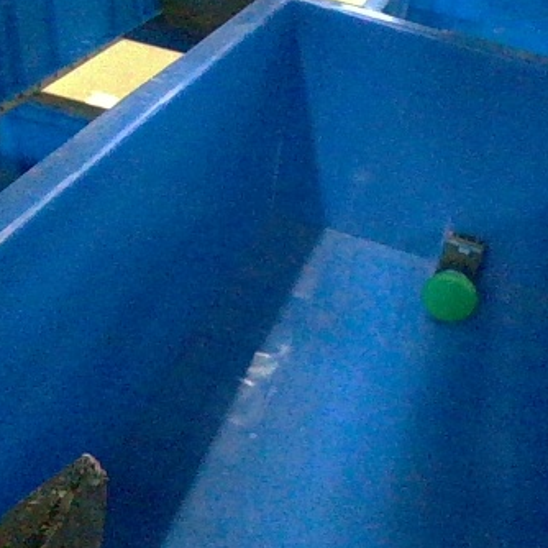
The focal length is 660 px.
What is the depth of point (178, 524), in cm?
32.8
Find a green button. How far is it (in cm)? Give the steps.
Position in the image: (448, 296)
Endpoints: (424, 295), (476, 295)
Size in the image = 476 - 424 = 52 px
Physical size: about 3.6 cm
Depth = focal length * physical size / size in the image = 660 * 3.6 / 52 = 45.7 cm
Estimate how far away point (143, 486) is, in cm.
33.9
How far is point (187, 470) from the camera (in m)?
0.352
